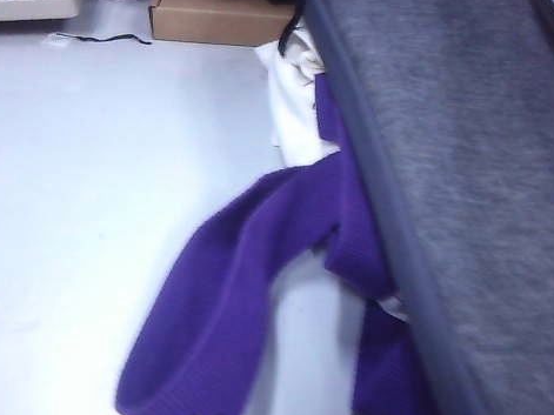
If I drew a straight line from the point at x=379, y=40 to the point at x=261, y=135, how long would it be? (Unit: centimetres)
Around 12.0 centimetres, point to point.
Distance of the purple strap at x=227, y=280 from the lens? (Unit: centimetres)
22.0 centimetres.
Is the point at x=458, y=270 at a shallower depth than the point at x=340, y=294?
Yes
I want to know how far the point at x=538, y=34 is from the camera. (Unit: centimetres)
The point at x=538, y=34 sits about 28.7 centimetres away.
Is the point at x=379, y=40 nearer the camera than the point at x=541, y=159, or is it the reverse?
The closer one is the point at x=541, y=159.
